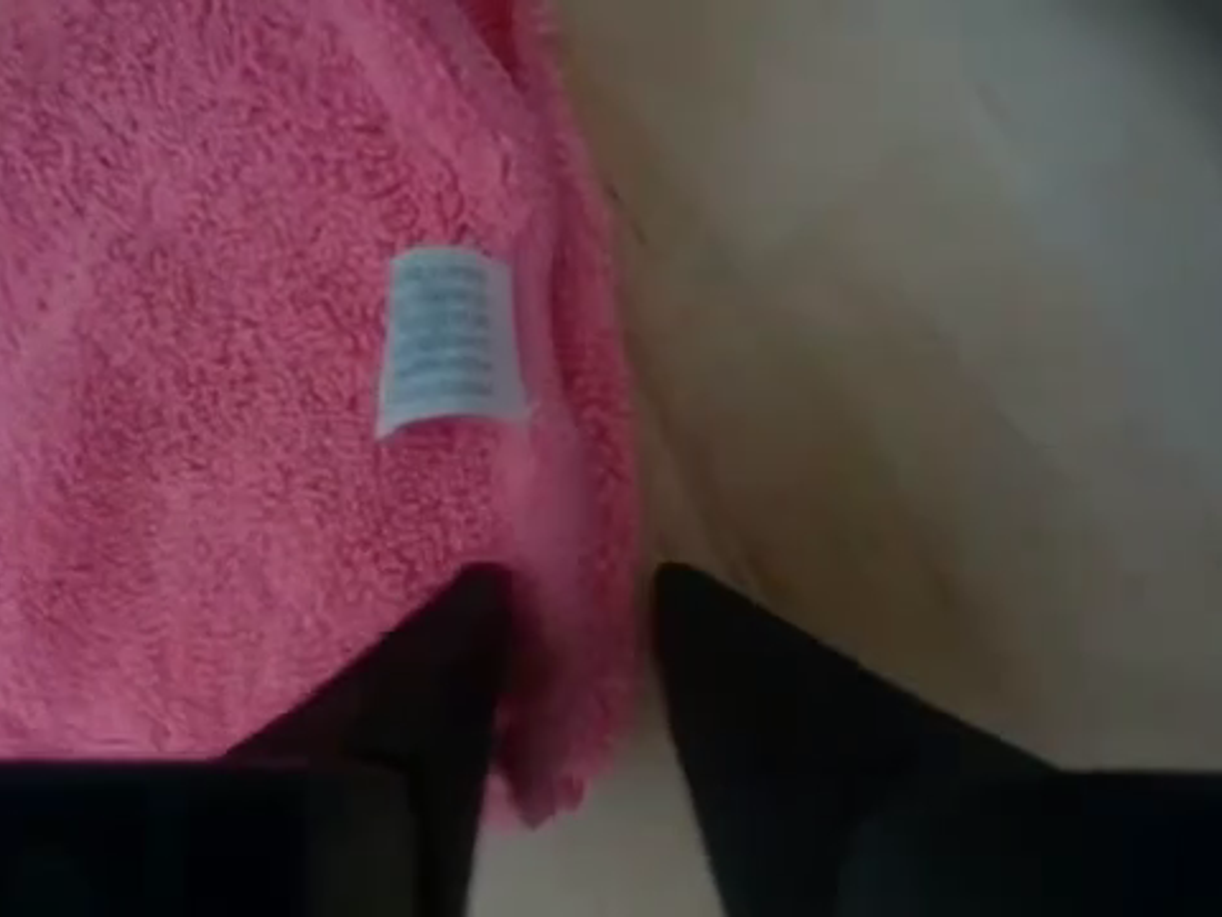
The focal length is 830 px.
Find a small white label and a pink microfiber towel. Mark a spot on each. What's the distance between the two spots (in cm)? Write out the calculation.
Small white label: at (451, 373), depth ~ 10.3 cm
Pink microfiber towel: at (72, 526), depth ~ 13.6 cm
Offset across the image ~ 6.9 cm
Depth offset = 13.6 - 10.3 = 3.3 cm
Distance = sqrt(offset across the image**2 + depth offset**2) = sqrt(6.9**2 + 3.3**2) = 7.6 cm
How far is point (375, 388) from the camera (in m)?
0.117
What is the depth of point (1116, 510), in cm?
8.7
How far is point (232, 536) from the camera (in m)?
0.127
